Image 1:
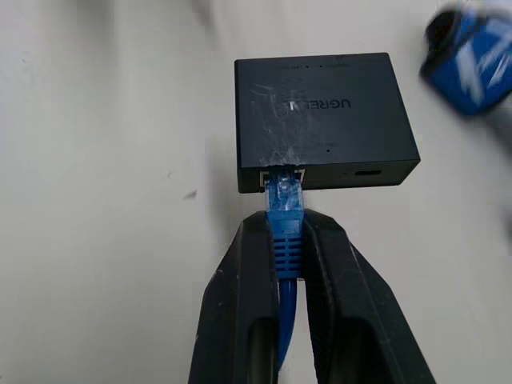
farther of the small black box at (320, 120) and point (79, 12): point (79, 12)
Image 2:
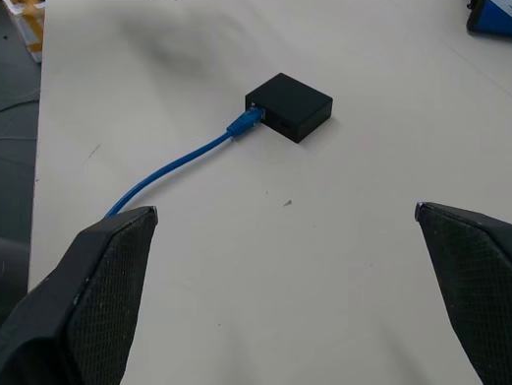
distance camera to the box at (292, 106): 293 millimetres
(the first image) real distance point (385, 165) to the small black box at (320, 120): 24 millimetres
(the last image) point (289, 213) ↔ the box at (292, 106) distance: 86 millimetres
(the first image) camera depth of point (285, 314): 89 millimetres
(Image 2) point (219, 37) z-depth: 393 millimetres
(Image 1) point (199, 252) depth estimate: 150 millimetres
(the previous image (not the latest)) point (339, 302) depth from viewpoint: 60 millimetres
